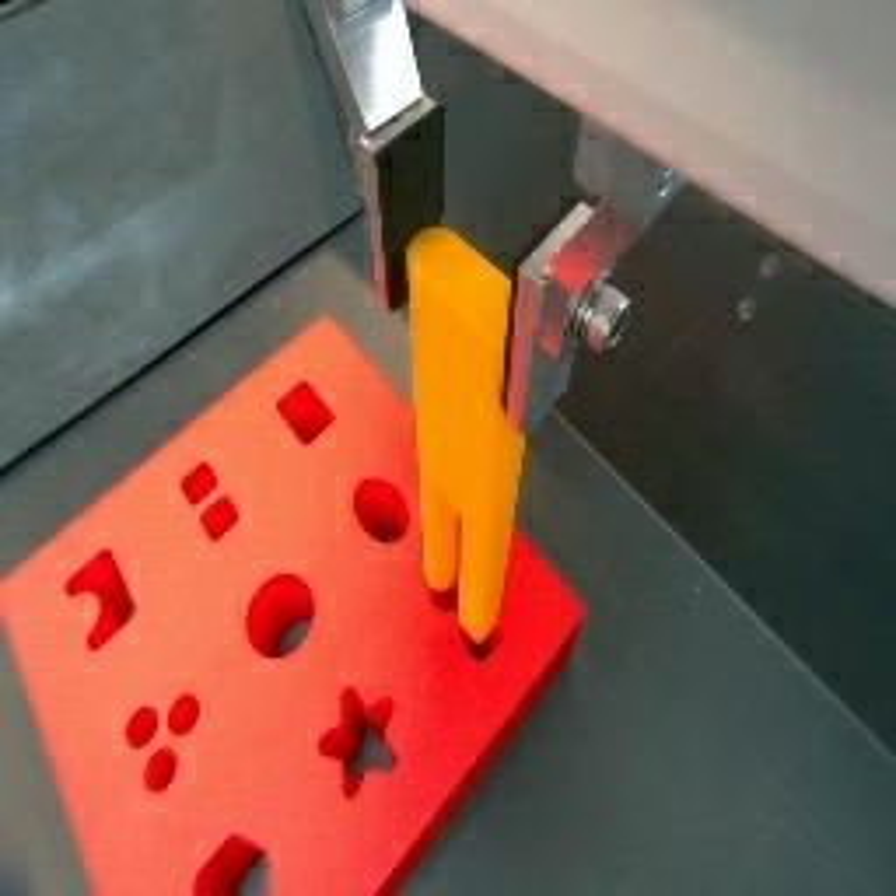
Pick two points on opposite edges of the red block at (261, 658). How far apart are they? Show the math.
Physical span ~ 23.2 cm
Opposite edges: (115, 486), (421, 846)
Apparent span = sqrt((421 - 115)**2 + (846 - 486)**2) = 472 px
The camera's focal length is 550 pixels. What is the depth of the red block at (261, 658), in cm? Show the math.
Depth = focal length * physical span / apparent span = 550 * 23.2 / 472 = 27.0 cm
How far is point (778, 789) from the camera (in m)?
0.285
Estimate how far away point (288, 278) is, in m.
0.469
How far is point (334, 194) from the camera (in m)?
0.492
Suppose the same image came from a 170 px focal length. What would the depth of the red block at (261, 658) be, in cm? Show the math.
Depth = focal length * physical span / apparent span = 170 * 23.2 / 472 = 8.4 cm
